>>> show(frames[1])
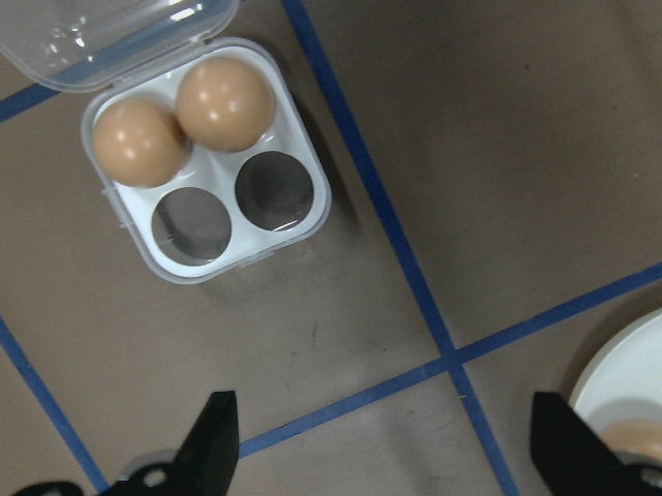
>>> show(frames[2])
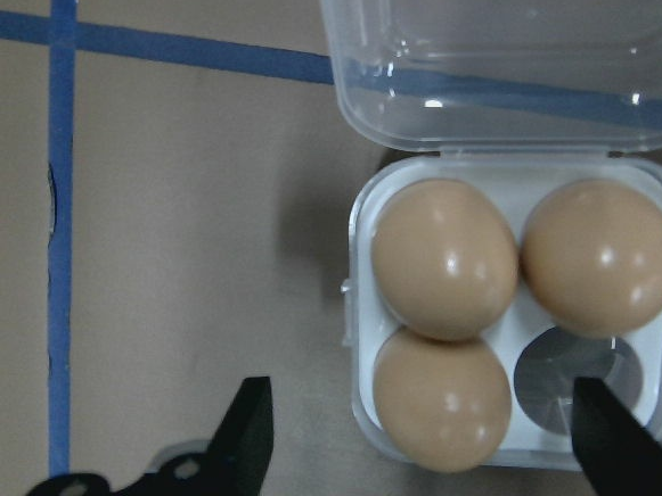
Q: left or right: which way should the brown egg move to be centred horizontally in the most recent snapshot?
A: Left.
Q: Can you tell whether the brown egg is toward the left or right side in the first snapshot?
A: Left.
